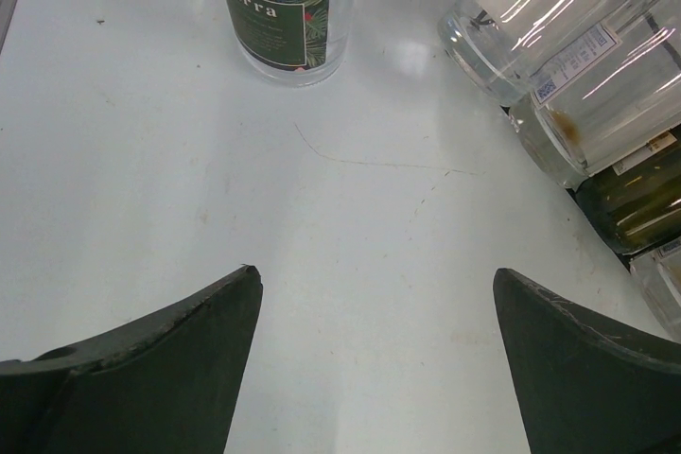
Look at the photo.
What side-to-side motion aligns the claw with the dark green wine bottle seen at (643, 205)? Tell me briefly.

206 mm right.

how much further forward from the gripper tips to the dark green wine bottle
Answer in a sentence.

It's 128 mm.

